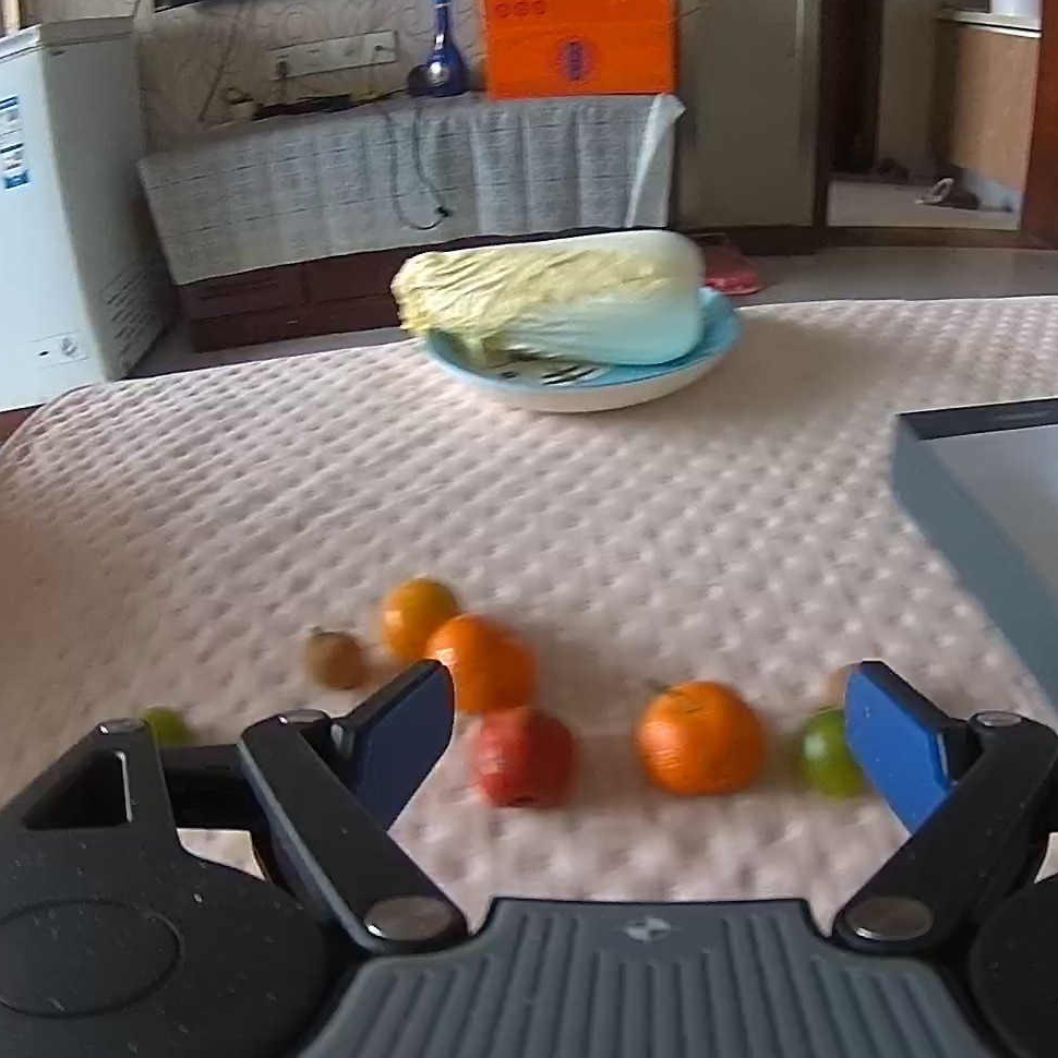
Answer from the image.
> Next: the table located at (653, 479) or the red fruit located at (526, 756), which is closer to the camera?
the red fruit
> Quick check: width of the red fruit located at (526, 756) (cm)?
3.3 cm
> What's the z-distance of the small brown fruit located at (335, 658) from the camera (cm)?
Looks like 28.6 cm.
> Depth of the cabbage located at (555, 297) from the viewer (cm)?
Roughly 47.8 cm from the viewpoint.
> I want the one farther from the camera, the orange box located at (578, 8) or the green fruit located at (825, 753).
It's the orange box.
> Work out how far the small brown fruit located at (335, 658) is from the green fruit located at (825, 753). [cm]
Roughly 17.9 cm.
